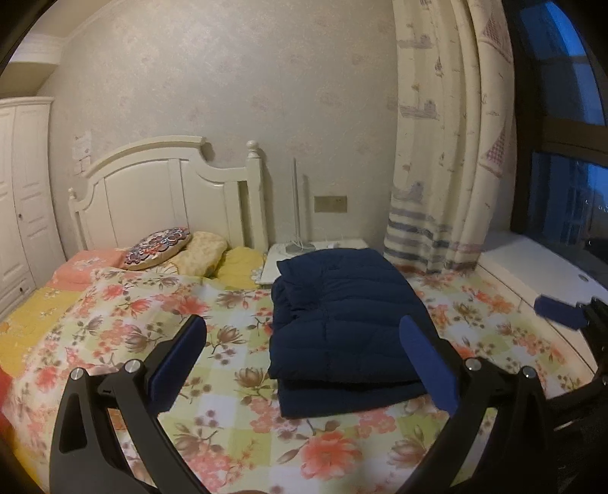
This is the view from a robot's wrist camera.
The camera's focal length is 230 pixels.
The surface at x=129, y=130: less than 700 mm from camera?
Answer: no
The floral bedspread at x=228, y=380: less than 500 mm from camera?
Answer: yes
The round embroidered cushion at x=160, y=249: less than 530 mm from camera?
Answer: no
